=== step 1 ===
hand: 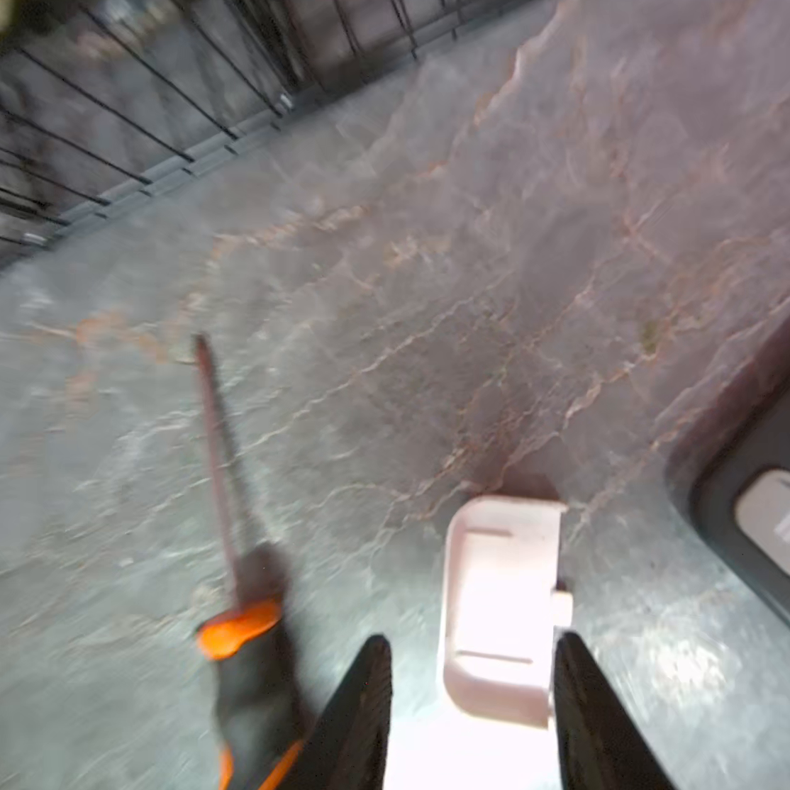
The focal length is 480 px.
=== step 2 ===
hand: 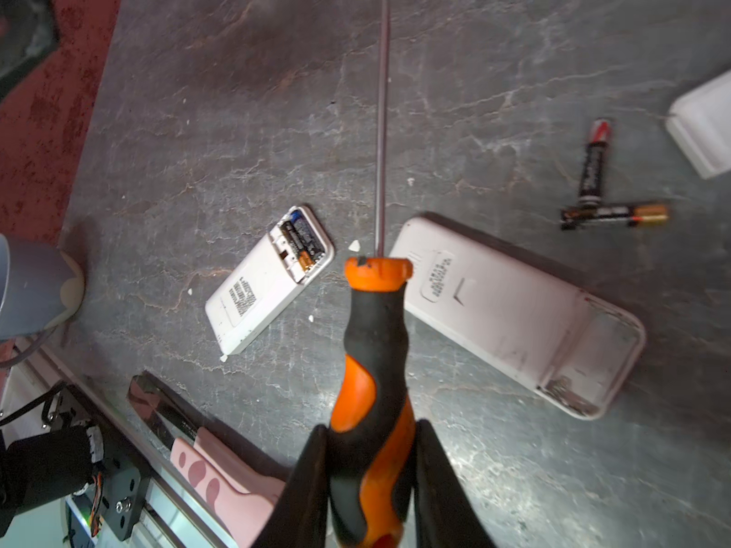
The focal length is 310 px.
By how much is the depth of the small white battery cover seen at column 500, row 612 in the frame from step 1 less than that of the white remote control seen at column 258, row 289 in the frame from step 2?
0.120 meters.

